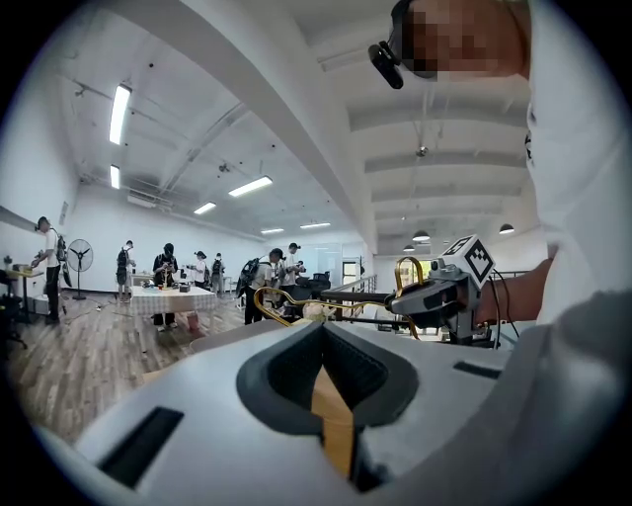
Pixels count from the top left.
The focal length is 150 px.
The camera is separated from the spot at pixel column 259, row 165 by 3.2 meters.
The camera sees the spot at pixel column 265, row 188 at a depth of 4.3 meters.
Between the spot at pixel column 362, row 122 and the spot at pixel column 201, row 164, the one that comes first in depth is the spot at pixel column 362, row 122.
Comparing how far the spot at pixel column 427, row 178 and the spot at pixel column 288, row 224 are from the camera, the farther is the spot at pixel column 288, row 224.
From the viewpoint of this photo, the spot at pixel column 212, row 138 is 2.0 meters away.
